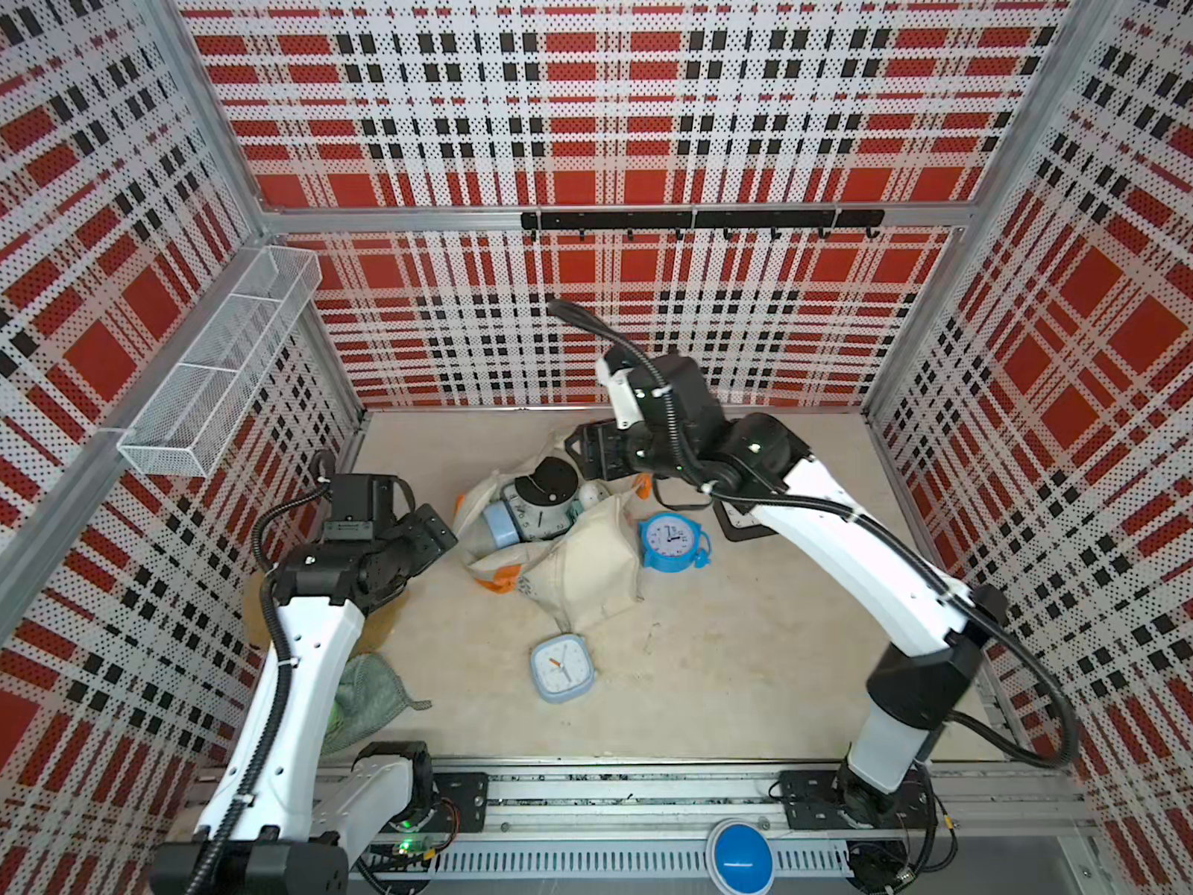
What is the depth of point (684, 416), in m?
0.498
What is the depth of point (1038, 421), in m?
0.815
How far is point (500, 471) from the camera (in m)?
0.851
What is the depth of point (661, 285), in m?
1.044
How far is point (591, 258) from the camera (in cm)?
99.4
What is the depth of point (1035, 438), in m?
0.823
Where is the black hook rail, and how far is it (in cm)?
(726, 220), 88.6 cm
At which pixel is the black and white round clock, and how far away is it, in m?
(549, 486), 0.923 m
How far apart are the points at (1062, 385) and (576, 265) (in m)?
0.774
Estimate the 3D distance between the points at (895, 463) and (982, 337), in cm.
33.7
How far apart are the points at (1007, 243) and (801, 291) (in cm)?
31.8
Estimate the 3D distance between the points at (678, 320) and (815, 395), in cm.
38.4
